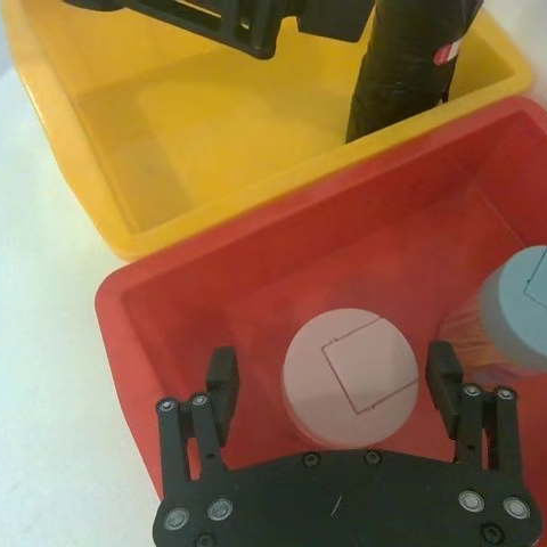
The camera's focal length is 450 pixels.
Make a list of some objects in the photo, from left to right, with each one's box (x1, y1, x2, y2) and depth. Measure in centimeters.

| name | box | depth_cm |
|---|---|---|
| yellow plastic bin | [3, 0, 532, 260] | 29.1 |
| black cylindrical object | [346, 0, 482, 141] | 21.6 |

